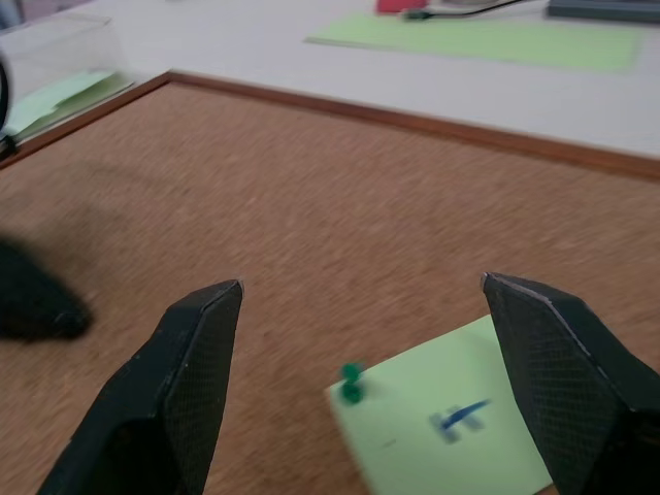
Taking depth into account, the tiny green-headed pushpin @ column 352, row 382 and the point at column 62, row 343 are 4.5 in apart.
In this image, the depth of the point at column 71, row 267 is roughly 7.2 in.
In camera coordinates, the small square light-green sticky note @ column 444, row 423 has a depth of 4.5 in.
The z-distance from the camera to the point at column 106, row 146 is 10.4 in.
